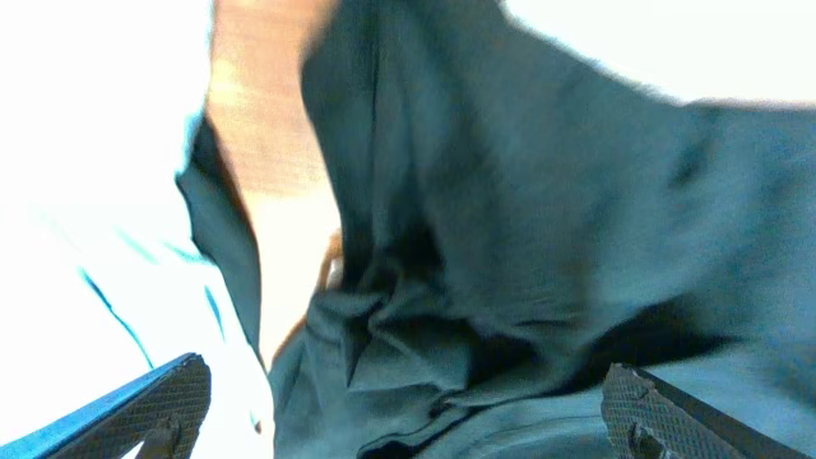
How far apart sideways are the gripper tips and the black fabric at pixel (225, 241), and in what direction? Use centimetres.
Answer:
left: 8.2 centimetres
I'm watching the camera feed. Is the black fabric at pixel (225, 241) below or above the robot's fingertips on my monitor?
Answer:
above
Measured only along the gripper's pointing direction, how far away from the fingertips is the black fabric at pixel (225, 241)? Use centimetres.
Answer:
9.2 centimetres
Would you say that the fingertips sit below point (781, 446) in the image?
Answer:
no
